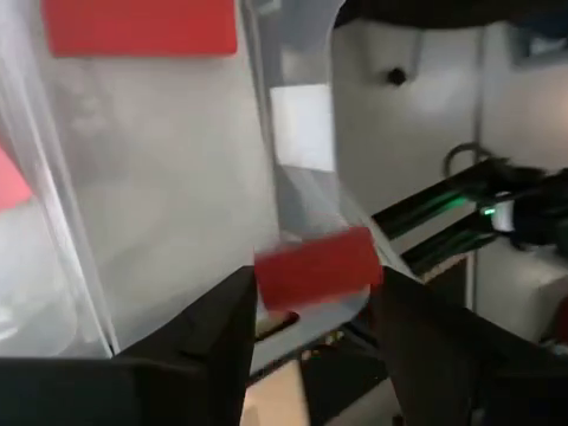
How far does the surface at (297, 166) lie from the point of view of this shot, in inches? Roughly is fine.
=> approximately 10 inches
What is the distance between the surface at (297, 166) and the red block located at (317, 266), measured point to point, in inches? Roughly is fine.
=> approximately 6 inches
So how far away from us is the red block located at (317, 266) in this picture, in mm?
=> approximately 99 millimeters
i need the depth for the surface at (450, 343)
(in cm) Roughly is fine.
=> approximately 6 centimeters
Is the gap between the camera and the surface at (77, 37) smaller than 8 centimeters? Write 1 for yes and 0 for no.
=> 0
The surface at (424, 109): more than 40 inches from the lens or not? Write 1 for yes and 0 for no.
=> 1
